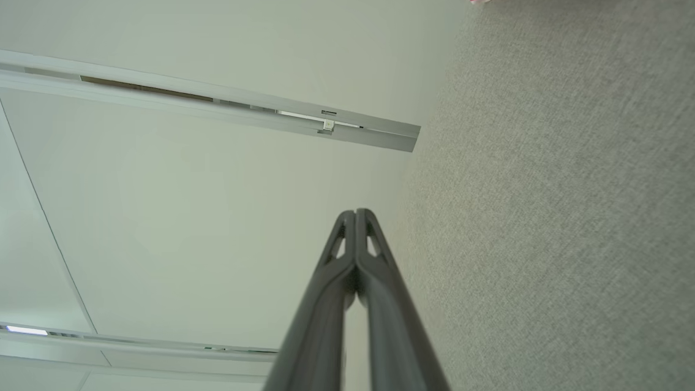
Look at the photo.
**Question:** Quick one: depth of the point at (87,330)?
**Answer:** 121.5 centimeters

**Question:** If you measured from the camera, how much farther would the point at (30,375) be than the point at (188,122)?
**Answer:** 54.5 centimeters

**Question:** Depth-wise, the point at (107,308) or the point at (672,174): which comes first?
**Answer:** The point at (672,174)

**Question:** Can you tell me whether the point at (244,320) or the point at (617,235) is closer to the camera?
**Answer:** The point at (617,235)

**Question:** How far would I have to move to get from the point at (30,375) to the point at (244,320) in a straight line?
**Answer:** 109.5 centimeters

